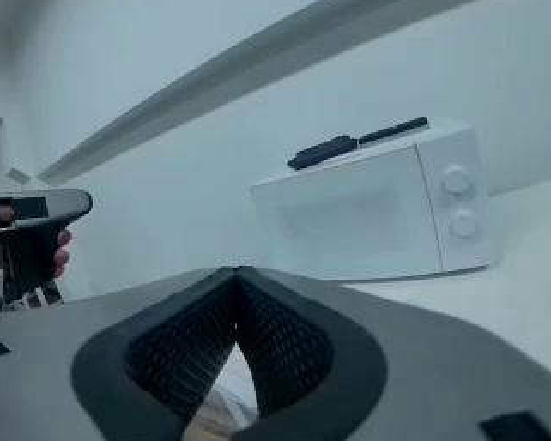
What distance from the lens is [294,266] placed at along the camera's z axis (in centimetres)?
61.4

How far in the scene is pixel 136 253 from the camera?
1.658 m

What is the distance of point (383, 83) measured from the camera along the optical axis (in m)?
0.782

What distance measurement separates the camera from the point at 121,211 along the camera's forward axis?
1575 mm

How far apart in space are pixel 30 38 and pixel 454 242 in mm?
2929

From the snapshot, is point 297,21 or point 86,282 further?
point 86,282

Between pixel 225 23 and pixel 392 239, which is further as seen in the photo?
pixel 225 23

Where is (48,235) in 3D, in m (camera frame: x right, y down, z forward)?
(-0.217, 0.030, 0.206)

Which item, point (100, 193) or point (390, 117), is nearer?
point (390, 117)

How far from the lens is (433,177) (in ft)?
1.306

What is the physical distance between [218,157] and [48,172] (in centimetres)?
178.5

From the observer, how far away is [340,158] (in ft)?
1.665

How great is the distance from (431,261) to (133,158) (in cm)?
149.3

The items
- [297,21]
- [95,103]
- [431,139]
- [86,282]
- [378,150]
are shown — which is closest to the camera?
[431,139]

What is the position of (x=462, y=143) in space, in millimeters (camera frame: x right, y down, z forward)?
(294, -101, 354)

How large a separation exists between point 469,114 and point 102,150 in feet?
6.395

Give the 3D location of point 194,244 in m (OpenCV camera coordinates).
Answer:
(-0.429, 0.141, 1.392)

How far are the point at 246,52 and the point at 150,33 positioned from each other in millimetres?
480

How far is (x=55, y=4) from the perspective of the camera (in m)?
1.008

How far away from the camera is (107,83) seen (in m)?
1.052

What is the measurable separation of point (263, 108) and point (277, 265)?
64.4cm

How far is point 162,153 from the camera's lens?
4.120 feet

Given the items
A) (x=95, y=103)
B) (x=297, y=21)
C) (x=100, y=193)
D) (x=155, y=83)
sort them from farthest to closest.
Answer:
(x=100, y=193) > (x=95, y=103) > (x=155, y=83) > (x=297, y=21)
